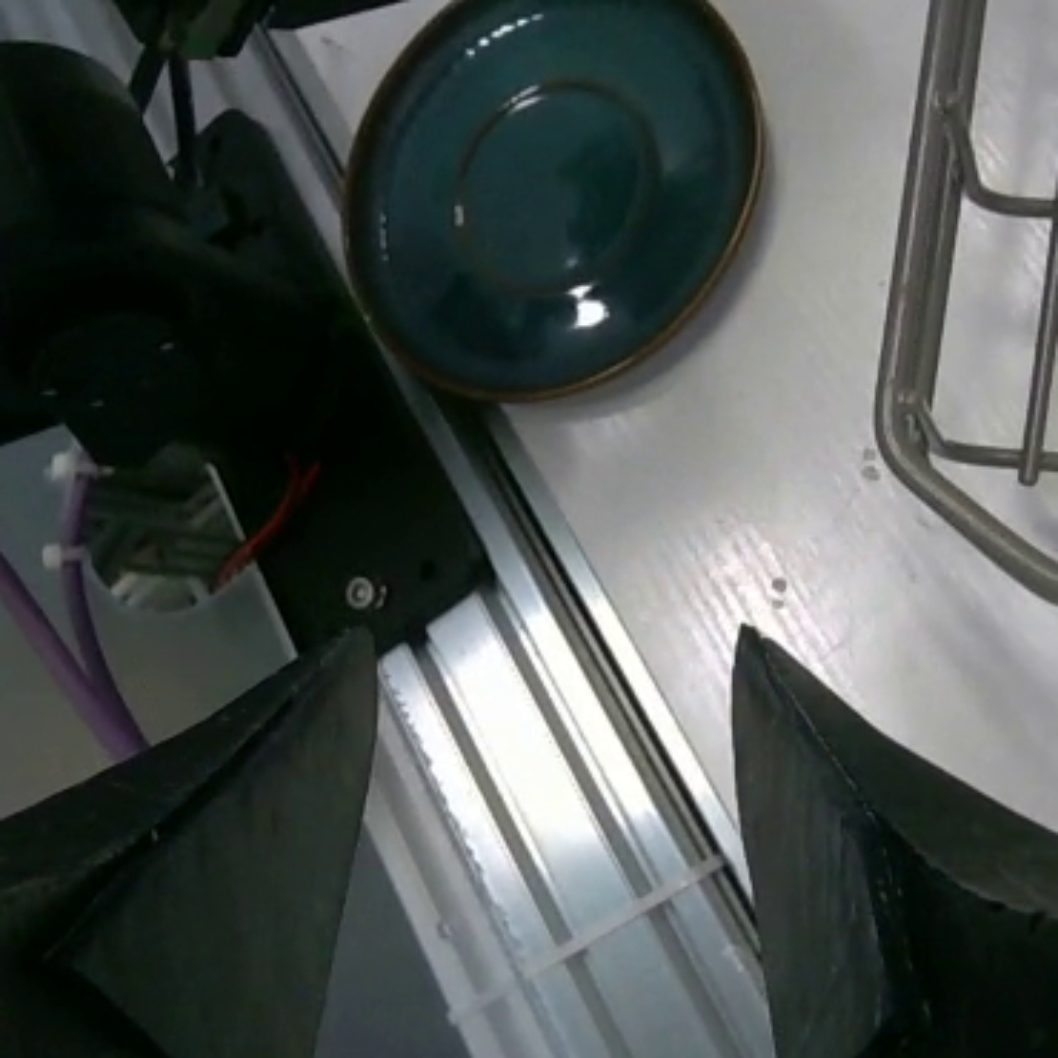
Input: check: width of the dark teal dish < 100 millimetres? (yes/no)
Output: No
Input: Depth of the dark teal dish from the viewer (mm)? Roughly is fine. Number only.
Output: 349
